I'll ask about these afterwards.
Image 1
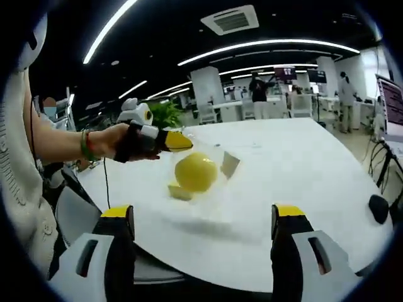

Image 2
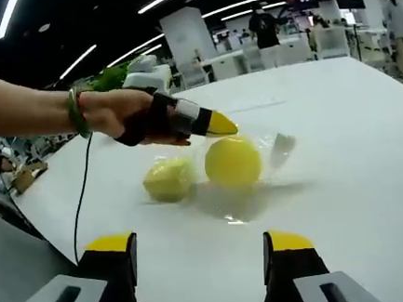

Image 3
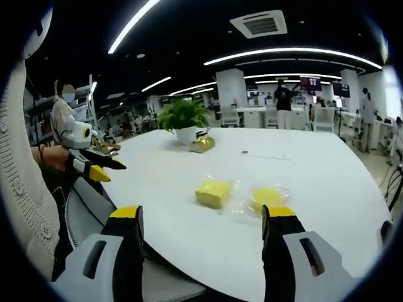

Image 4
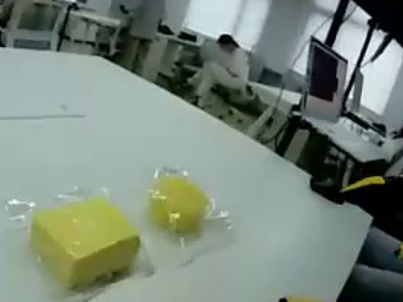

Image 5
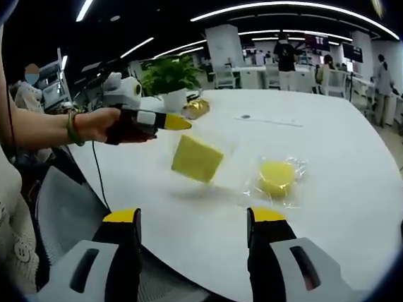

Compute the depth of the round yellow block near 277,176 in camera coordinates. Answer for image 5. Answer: 26.9 centimeters.
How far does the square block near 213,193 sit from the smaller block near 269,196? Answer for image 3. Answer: 15.1 centimeters.
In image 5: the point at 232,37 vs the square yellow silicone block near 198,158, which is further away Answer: The point at 232,37.
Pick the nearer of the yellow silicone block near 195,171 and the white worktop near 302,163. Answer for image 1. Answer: The yellow silicone block.
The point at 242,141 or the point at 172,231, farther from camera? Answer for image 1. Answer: The point at 242,141.
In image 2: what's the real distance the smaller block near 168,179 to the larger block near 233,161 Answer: 12.3 centimeters.
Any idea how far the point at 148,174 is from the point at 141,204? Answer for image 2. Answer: 6.3 centimeters.
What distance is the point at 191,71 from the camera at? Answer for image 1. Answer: 503.3 centimeters.
